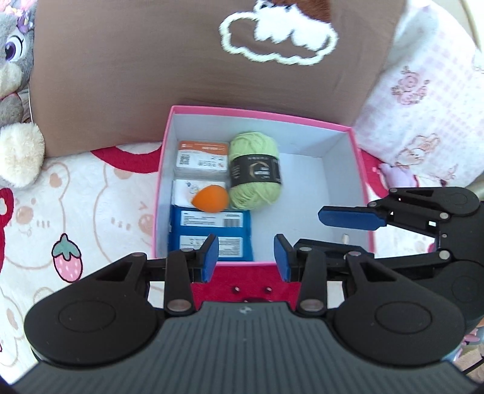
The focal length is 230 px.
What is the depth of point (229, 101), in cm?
30.8
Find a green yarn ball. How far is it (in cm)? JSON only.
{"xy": [254, 195], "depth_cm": 31.7}
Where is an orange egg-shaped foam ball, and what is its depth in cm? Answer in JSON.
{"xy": [212, 198], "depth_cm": 31.4}
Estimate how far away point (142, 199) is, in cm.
34.0
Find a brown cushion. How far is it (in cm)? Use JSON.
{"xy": [113, 66], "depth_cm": 24.7}
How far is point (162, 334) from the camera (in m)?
0.04
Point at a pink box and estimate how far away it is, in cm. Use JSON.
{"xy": [320, 160], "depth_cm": 43.1}
